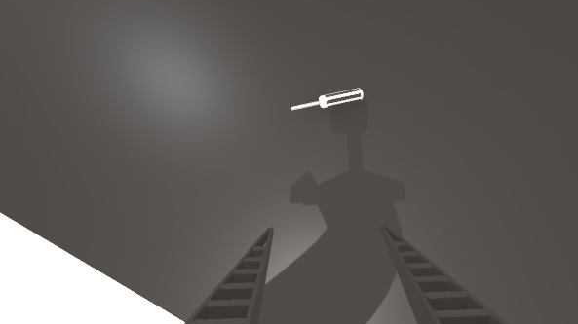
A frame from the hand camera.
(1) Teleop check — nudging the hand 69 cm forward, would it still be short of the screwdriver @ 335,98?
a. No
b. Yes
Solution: a
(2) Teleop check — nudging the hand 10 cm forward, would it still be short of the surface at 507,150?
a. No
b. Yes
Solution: b
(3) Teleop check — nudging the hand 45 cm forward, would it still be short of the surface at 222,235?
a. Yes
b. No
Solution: b
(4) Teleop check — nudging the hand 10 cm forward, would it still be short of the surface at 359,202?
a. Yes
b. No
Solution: a
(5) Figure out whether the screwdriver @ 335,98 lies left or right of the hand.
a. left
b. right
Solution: b
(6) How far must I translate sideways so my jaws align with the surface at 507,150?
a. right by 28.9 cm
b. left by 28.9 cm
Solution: a
